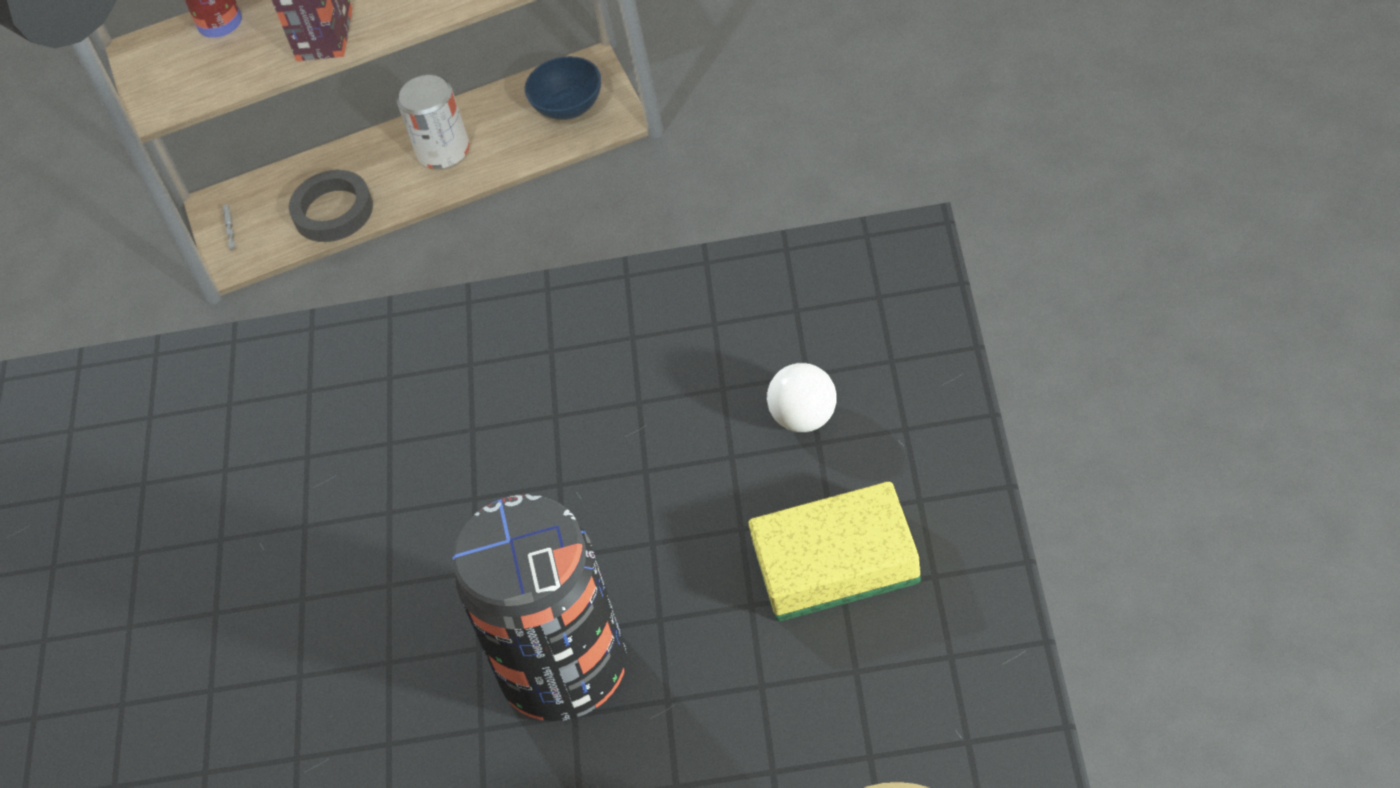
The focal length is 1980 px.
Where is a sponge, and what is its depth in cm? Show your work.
Pixel: (835, 551)
Edges: (761, 571), (908, 531)
Size in pixels = sqrt((908 - 761)^2 + (571 - 531)^2) = 152 px
Actual size ≈ 8.6 cm
Depth = focal length * actual size / size in pixels = 1980 * 8.6 / 152 = 112.0 cm
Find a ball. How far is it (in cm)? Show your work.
Pixel: (801, 397)
Edges: (767, 397), (835, 397)
Size in pixels = 835 - 767 = 68 px
Actual size ≈ 4.1 cm
Depth = focal length * actual size / size in pixels = 1980 * 4.1 / 68 = 119.4 cm
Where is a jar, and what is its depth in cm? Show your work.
Pixel: (539, 607)
Edges: (474, 630), (604, 585)
Size in pixels = sqrt((604 - 474)^2 + (630 - 585)^2) = 138 px
Actual size ≈ 7.3 cm
Depth = focal length * actual size / size in pixels = 1980 * 7.3 / 138 = 104.7 cm
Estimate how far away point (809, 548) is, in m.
1.129
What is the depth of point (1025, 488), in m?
2.240
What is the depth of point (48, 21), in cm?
75.8
